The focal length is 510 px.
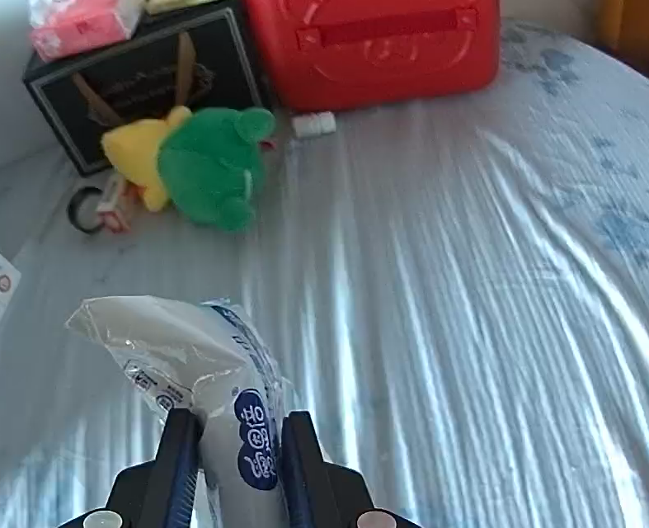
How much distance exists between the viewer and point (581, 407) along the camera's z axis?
1.231 feet

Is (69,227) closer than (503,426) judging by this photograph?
No

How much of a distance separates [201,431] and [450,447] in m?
0.31

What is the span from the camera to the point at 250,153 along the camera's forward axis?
1.676 feet

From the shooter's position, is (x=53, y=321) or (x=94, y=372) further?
(x=53, y=321)

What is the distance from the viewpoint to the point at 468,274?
46.8cm

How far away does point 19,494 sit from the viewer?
379 mm

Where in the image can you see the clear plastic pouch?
(242,456)

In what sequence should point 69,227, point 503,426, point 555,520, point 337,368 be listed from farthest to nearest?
point 69,227
point 337,368
point 503,426
point 555,520

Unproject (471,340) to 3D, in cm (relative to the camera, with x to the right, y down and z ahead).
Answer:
(12.9, 6.4, 42.8)

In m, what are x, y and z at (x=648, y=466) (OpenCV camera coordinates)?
(0.275, 0.157, 0.332)

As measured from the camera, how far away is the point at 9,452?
0.41 m

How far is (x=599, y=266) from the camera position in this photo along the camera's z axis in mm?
453

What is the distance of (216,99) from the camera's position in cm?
61.2

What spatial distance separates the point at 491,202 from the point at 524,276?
9.7 centimetres

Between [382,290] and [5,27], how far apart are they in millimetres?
617

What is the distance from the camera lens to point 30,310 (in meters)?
0.51

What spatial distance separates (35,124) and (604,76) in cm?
86.9
